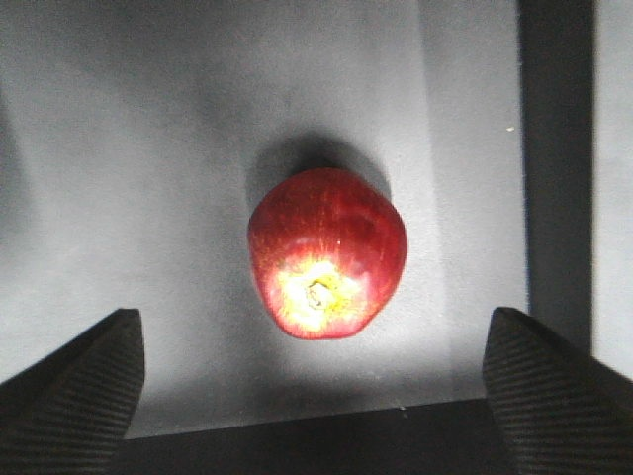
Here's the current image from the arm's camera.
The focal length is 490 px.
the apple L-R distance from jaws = Right by 0.5 cm
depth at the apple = 19.2 cm
